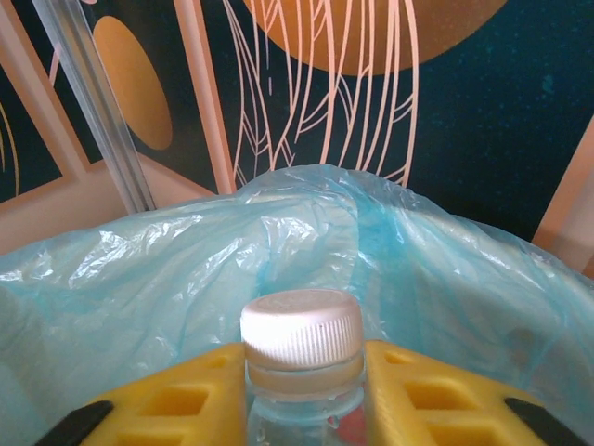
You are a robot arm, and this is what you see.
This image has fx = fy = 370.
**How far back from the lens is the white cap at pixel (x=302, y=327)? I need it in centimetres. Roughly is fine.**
Around 8 centimeters

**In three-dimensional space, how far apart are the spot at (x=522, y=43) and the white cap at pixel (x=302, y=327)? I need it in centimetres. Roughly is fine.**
Around 19 centimeters

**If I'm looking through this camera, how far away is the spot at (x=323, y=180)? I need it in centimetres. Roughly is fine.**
Around 16 centimeters

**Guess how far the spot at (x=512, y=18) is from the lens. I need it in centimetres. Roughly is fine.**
Around 18 centimeters

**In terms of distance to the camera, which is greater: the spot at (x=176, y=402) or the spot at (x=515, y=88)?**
The spot at (x=515, y=88)

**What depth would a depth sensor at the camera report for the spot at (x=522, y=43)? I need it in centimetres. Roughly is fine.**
Around 18 centimeters

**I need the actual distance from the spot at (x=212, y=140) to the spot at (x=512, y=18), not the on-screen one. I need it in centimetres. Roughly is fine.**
Around 33 centimeters

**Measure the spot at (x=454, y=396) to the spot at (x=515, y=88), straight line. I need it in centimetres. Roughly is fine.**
Around 19 centimeters

